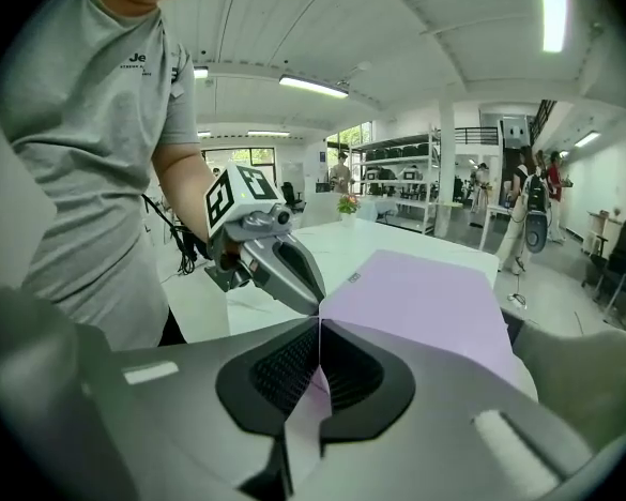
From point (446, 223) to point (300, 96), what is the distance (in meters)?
4.050

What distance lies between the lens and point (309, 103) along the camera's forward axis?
2974mm

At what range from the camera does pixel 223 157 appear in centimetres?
500.7

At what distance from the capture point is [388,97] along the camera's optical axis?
2491 millimetres

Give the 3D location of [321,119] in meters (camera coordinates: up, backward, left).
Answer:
(3.882, -3.953, -0.210)

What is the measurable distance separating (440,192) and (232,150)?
21.393ft

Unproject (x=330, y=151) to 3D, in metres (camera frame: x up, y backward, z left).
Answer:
(4.100, -5.992, -0.677)

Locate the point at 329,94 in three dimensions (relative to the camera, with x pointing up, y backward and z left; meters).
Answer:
(3.304, -2.575, -0.297)

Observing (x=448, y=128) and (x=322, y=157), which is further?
(x=322, y=157)

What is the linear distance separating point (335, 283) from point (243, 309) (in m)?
0.183

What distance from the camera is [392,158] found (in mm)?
2727

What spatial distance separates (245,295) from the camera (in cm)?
30.0

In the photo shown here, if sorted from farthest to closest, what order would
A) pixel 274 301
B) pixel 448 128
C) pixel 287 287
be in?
pixel 448 128, pixel 274 301, pixel 287 287

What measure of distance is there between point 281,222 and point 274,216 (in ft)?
0.045

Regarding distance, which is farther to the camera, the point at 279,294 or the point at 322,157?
the point at 322,157

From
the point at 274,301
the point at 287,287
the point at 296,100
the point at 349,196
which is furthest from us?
the point at 296,100

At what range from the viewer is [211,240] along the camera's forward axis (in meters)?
0.176

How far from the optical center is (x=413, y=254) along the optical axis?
43.0 cm

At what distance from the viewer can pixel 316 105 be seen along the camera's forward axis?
3070 mm

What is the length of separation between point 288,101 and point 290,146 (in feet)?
9.314

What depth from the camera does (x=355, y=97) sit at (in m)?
2.480

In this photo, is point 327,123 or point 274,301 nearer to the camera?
point 274,301

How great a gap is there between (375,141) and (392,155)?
1.663 ft
